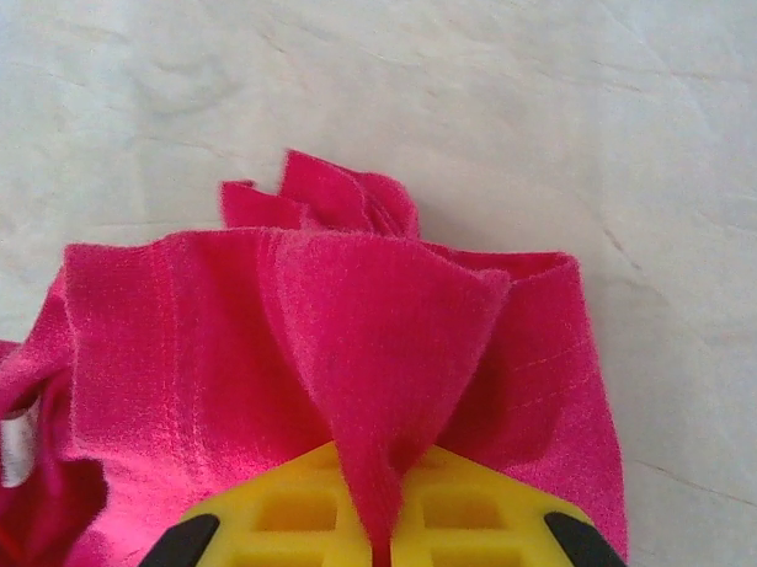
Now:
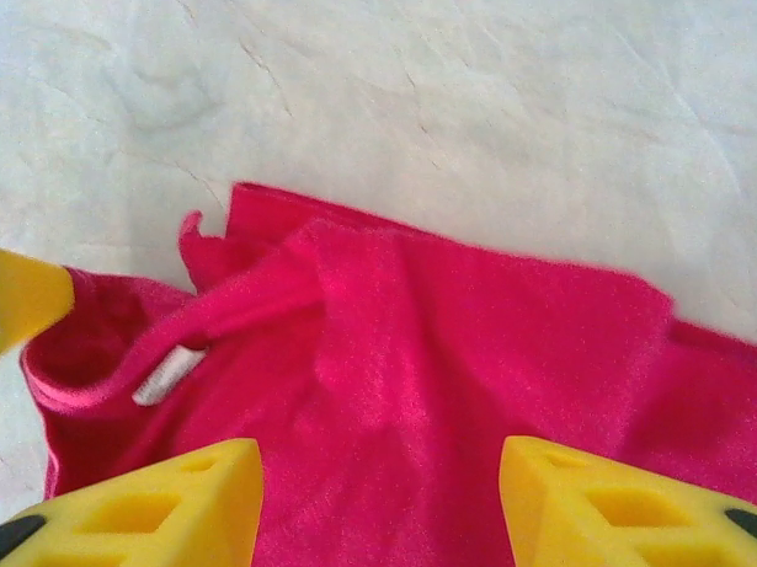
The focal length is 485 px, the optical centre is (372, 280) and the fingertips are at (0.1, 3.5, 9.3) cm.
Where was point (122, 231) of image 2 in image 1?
[144, 211]
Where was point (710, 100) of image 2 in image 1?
[679, 53]
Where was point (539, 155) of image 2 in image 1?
[535, 109]
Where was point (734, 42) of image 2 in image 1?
[695, 6]
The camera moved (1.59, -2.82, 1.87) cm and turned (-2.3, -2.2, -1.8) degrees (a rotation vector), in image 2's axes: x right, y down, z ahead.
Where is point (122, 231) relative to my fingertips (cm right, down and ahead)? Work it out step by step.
Same point in image 1: (144, 211)
Lens distortion: small
With the camera's turn undone = (144, 211) rotated by (2.3, 2.2, 1.8) degrees = (167, 186)
Parallax in x = 167 − 122 = 45 px
Pixels from centre = 167 − 372 = -205 px
Depth = (focal length × move right − pixels from centre × move ahead) ÷ parallax = (485 × 1.59 − (-205) × 1.87) ÷ 45 = (771.15 − (-383.35)) ÷ 45 = 1154.5 ÷ 45 = 25.7 cm
Right of the camera = (x − centre x) × depth ÷ focal length = (122 − 372) × 25.7 ÷ 485 = -13.2 cm
Down from the camera = (y − centre y) × depth ÷ focal length = (231 − 280) × 25.7 ÷ 485 = -2.6 cm
Offset = (right, down, depth) − fingertips = (-13.2, -2.6, 25.7) − (0.1, 3.5, 9.3) = (-13.3, -6.1, 16.4) cm
Between the fingers? no
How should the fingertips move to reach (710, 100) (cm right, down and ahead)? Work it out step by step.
Same point in image 1: (679, 53)
Lens distortion: small
With the camera's turn undone = (679, 53) rotated by (2.3, 2.2, 1.8) degrees = (720, 33)
Parallax in y = 33 − 100 = -67 px
Pixels from centre = 33 − 280 = -247 px
Depth = (focal length × move down − pixels from centre × move ahead) ÷ parallax = (485 × (-2.82) − (-247) × 1.87) ÷ (-67) = (-1367.7 − (-461.89)) ÷ (-67) = -905.81 ÷ (-67) = 13.5 cm
Right of the camera = (x − centre x) × depth ÷ focal length = (710 − 372) × 13.5 ÷ 485 = 9.4 cm
Down from the camera = (y − centre y) × depth ÷ focal length = (100 − 280) × 13.5 ÷ 485 = -5.0 cm
Offset = (right, down, depth) − fingertips = (9.4, -5.0, 13.5) − (0.1, 3.5, 9.3) = (9.3, -8.5, 4.2) cm
Between the fingers? no
